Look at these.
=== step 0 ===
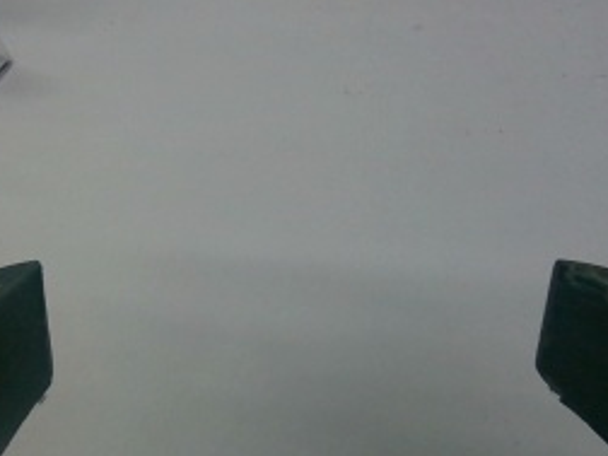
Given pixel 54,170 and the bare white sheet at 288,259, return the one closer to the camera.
The bare white sheet at 288,259
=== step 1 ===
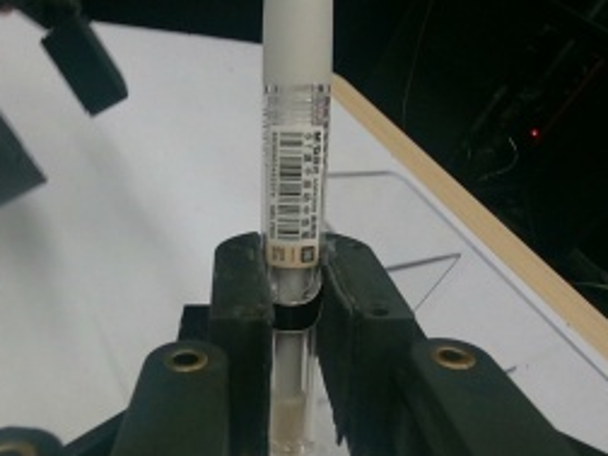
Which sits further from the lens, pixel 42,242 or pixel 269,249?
Pixel 42,242
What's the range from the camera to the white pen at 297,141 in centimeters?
Around 8.7 cm
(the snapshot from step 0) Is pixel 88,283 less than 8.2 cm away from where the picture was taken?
No
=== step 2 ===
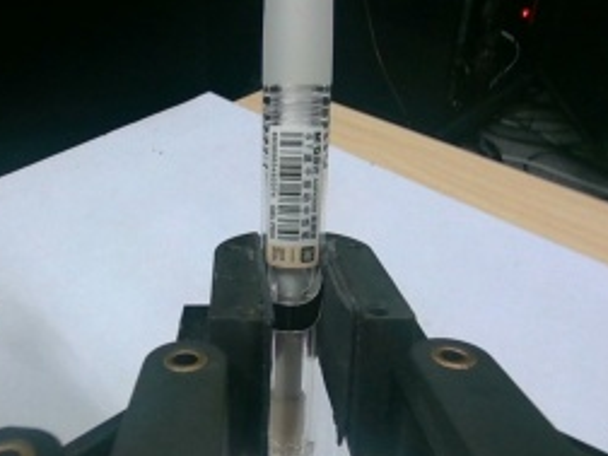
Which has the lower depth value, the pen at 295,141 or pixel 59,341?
The pen at 295,141
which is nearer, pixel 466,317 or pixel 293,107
Pixel 293,107
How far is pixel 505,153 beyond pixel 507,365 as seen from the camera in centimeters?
Around 136.2 cm
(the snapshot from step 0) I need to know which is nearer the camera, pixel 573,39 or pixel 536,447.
Pixel 536,447
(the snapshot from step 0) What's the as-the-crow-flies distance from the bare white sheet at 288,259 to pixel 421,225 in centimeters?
Around 4.8 cm
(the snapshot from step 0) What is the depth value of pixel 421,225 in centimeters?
Around 19.0 cm
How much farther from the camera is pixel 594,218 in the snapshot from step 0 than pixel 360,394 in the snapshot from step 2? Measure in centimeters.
10.9 cm
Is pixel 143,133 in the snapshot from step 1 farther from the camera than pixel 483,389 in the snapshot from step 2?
Yes
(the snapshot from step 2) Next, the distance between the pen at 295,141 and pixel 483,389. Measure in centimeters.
Around 4.6 cm
